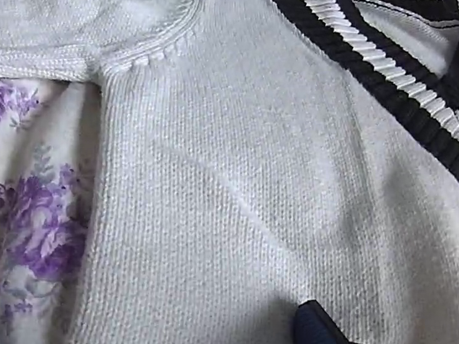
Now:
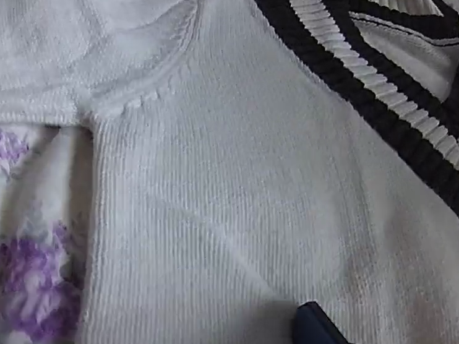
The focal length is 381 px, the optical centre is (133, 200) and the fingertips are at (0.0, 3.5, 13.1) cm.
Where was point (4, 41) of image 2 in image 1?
[17, 7]
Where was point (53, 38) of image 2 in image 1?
[65, 3]
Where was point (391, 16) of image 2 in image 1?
out of view
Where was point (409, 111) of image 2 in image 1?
[407, 83]
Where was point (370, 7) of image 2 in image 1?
out of view
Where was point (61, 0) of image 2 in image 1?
out of view
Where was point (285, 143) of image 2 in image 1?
[286, 103]
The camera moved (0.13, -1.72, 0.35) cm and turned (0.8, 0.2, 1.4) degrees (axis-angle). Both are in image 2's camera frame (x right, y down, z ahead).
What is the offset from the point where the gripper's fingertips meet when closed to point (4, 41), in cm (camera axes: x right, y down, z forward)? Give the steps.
In image 1: (17, 7)
Lens distortion: too large to triangulate
Depth ≈ 17.4 cm
Right of the camera ≈ -6.6 cm
Down from the camera ≈ -8.1 cm
Offset = (right, down, depth) − fingertips = (-6.6, -8.1, 17.4) − (0.0, 3.5, 13.1) = (-6.6, -11.6, 4.3) cm
Would closing now pinch that exact spot? no
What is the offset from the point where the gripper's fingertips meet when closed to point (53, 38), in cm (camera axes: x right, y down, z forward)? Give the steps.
In image 1: (65, 3)
Lens distortion: too large to triangulate
Depth ≈ 17.2 cm
Right of the camera ≈ -3.9 cm
Down from the camera ≈ -7.9 cm
Offset = (right, down, depth) − fingertips = (-3.9, -7.9, 17.2) − (0.0, 3.5, 13.1) = (-3.9, -11.4, 4.1) cm
Would closing now pinch that exact spot? no
